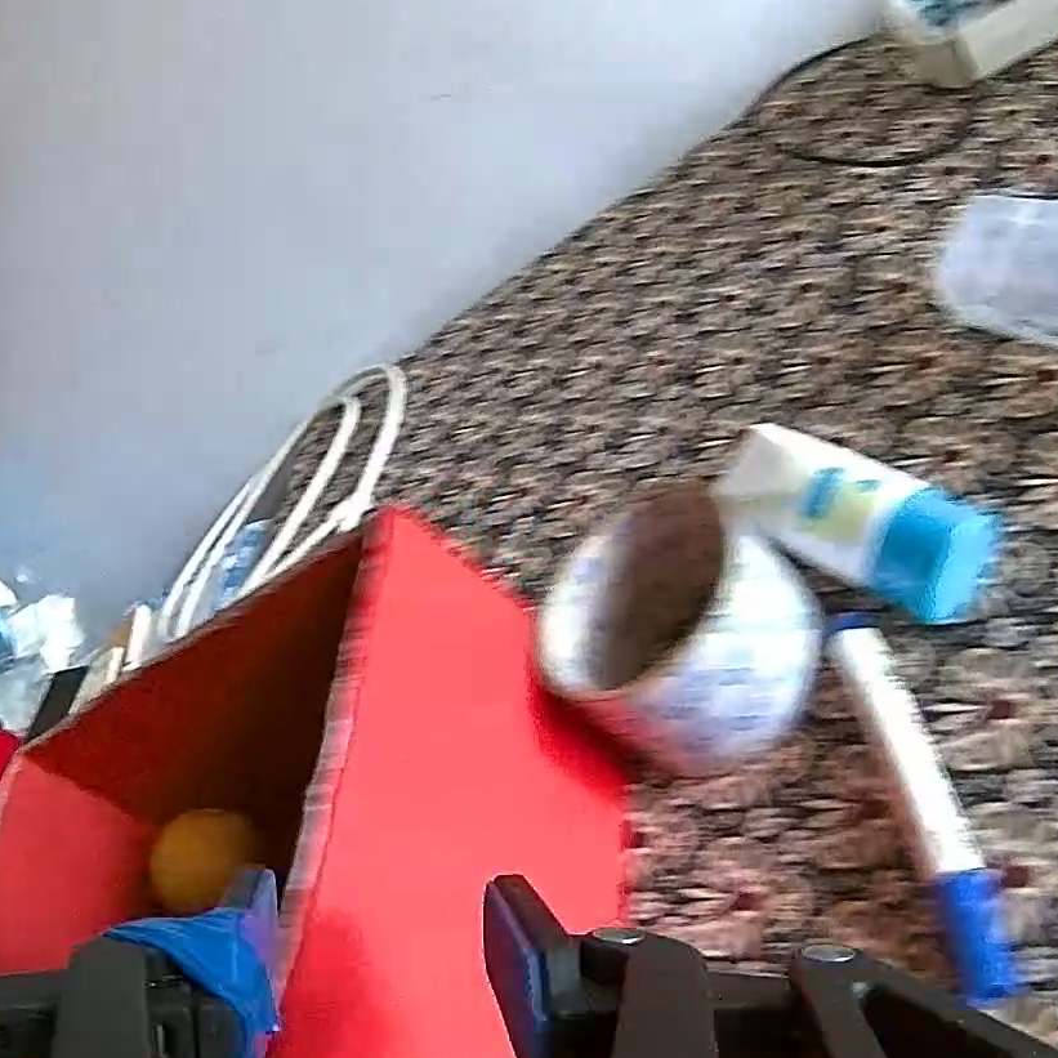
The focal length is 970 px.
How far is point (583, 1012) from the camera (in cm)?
9.0
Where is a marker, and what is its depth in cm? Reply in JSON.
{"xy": [922, 800], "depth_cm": 22.9}
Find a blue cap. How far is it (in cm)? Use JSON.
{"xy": [937, 550], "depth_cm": 25.1}
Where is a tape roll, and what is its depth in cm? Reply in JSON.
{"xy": [722, 614], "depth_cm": 26.3}
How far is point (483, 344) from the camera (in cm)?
61.5
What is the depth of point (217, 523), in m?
0.860
